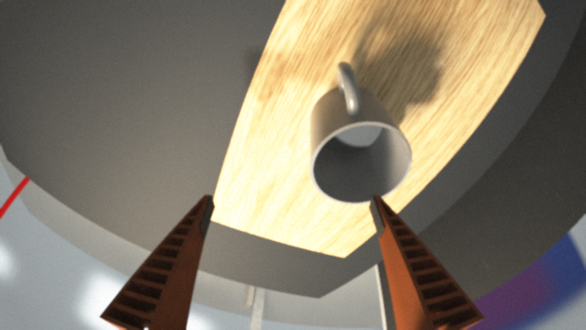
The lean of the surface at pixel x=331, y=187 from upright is 0 deg.
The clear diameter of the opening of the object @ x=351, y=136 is 8 cm.
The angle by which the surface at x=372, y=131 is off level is 0 deg.
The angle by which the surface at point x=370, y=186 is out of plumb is 0 deg.
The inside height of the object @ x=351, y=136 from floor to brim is 7 cm.
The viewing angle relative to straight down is 39 deg.
